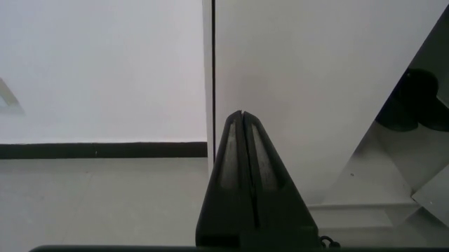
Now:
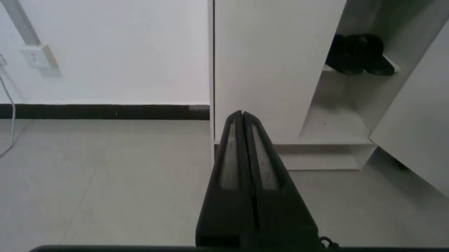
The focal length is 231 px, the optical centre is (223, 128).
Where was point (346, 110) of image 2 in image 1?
[376, 154]
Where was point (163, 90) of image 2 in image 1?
[151, 127]
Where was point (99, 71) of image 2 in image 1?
[70, 107]
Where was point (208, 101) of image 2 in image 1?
[205, 138]
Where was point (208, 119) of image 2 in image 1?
[206, 156]
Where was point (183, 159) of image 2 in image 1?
[176, 215]
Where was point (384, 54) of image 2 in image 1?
[438, 97]
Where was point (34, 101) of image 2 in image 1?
out of view
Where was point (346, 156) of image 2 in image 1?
[376, 210]
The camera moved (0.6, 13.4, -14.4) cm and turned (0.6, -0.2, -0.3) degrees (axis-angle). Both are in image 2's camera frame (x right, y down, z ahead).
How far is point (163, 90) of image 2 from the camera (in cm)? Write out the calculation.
In image 1: (151, 127)
Lens distortion: small
Corrected for the turn = (151, 127) rotated by (-0.6, 0.2, 0.3) degrees = (152, 129)
Disparity in y = 129 − 90 = 39 px
Pixels from centre = 129 − 128 = 1 px
Depth = (focal length × move down − pixels from centre × move ahead) ÷ disparity = (231 × 13.4 − 1 × (-14.4)) ÷ 39 = (3095.4 − (-14.4)) ÷ 39 = 3109.8 ÷ 39 = 79.7 cm
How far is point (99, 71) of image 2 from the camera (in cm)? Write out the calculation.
In image 1: (70, 107)
Lens distortion: small
Corrected for the turn = (70, 107) rotated by (-0.6, 0.2, 0.3) degrees = (71, 109)
Disparity in y = 109 − 71 = 38 px
Pixels from centre = 109 − 128 = -19 px
Depth = (focal length × move down − pixels from centre × move ahead) ÷ disparity = (231 × 13.4 − (-19) × (-14.4)) ÷ 38 = (3095.4 − 273.6) ÷ 38 = 2821.8 ÷ 38 = 74.3 cm
